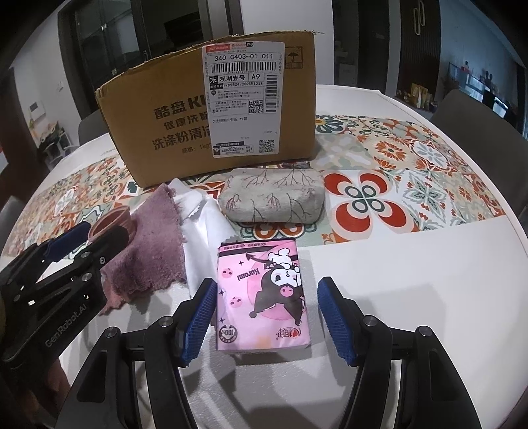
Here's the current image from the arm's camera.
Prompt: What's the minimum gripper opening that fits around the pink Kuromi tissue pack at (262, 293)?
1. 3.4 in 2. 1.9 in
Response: 2

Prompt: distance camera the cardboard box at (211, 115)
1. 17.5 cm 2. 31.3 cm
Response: 1

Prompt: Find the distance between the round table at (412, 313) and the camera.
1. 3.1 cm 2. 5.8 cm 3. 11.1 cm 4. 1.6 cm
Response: 3

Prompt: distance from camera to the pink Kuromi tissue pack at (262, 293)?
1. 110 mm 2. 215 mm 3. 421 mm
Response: 1

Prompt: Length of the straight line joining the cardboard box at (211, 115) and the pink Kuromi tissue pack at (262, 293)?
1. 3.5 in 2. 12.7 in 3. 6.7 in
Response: 3

